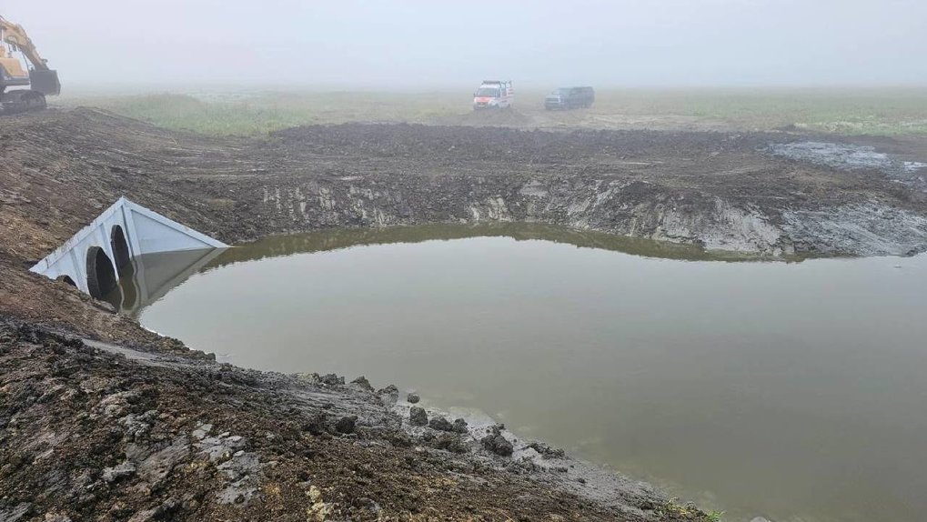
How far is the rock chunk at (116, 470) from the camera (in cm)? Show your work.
Edge pixels: (101, 478), (136, 467)
True size ~ 28.2 cm
Size in the image = sqrt((136 - 101)**2 + (478 - 467)**2) = 37 px
Focal length ~ 540 px
Distance from the camera = focal length * true size / size in the image = 540 * 28.2 / 37 = 411.6 cm
